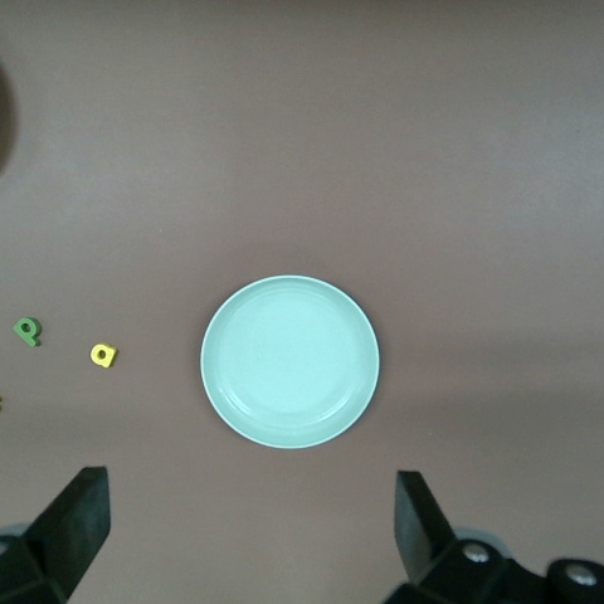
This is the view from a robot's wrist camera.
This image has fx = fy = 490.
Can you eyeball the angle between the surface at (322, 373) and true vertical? 89°.
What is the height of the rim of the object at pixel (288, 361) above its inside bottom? 0.7 inches.
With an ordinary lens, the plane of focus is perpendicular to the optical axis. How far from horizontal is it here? 8°.
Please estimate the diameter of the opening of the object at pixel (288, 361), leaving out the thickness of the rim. 7.4 inches.
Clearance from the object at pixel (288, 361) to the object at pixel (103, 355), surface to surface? 4.1 inches.
